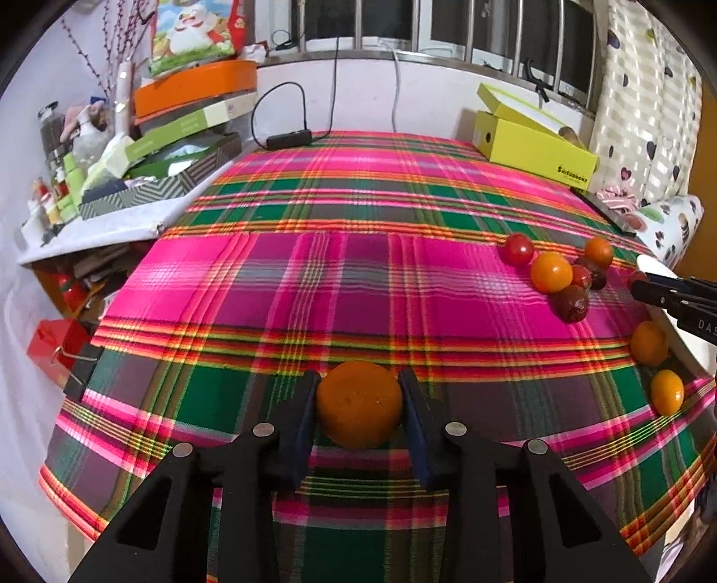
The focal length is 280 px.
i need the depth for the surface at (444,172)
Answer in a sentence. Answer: From where the picture was taken, the surface at (444,172) is about 361mm away.
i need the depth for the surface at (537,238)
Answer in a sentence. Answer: From where the picture was taken, the surface at (537,238) is about 246mm away.
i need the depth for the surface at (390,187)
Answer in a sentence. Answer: From where the picture was taken, the surface at (390,187) is about 309mm away.
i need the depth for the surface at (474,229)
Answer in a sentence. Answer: From where the picture was taken, the surface at (474,229) is about 245mm away.
